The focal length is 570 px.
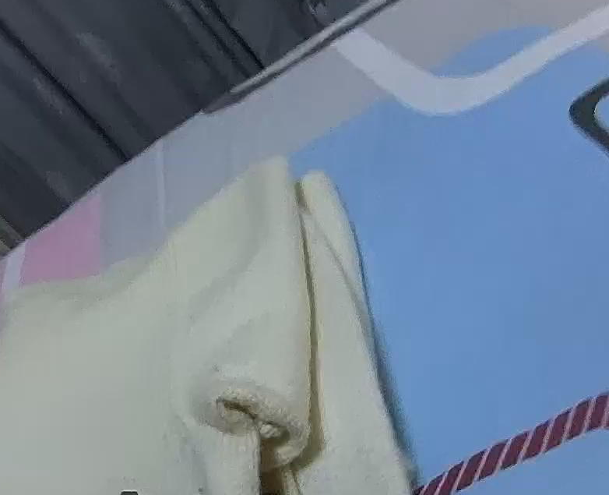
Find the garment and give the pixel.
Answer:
(122, 374)

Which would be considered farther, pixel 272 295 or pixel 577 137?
pixel 577 137

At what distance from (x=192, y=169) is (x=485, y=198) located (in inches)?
8.82

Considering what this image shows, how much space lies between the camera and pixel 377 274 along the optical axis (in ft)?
0.73

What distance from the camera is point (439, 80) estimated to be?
301mm

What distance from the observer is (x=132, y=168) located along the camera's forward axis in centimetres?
46.1

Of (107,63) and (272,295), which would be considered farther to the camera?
(107,63)

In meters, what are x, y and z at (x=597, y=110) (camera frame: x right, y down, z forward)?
(0.124, -0.062, 0.220)

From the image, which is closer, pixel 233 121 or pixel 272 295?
pixel 272 295

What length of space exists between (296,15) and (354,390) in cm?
112.0

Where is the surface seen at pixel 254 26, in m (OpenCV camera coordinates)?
(-0.087, -0.463, 1.158)

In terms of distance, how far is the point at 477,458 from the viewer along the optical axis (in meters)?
0.15

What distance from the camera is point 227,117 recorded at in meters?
0.42

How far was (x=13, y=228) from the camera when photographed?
1.38 meters

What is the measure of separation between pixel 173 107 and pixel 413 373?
1.20m

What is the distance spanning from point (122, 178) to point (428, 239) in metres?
0.32

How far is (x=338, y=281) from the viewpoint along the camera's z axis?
0.19m

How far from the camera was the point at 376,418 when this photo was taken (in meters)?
0.15
